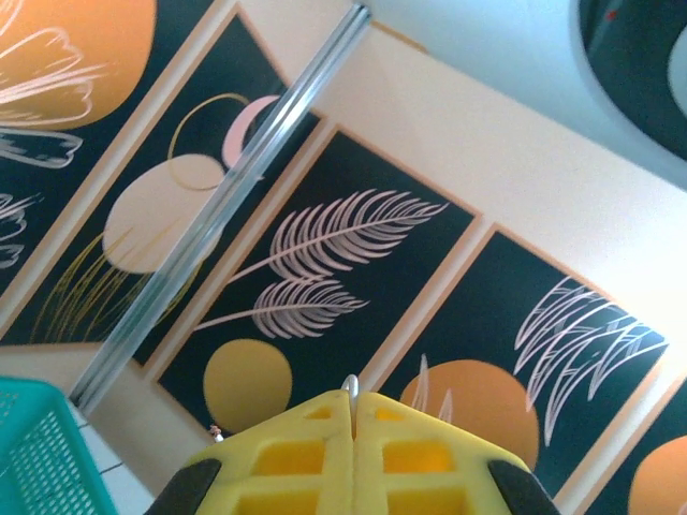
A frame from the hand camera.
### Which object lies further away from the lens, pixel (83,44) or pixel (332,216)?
pixel (332,216)

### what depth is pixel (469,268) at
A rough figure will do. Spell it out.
seventy-two centimetres

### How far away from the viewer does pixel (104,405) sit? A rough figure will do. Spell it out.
eighty-five centimetres

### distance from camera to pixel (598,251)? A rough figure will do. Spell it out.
sixty-seven centimetres

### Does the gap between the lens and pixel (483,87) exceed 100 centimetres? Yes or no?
no

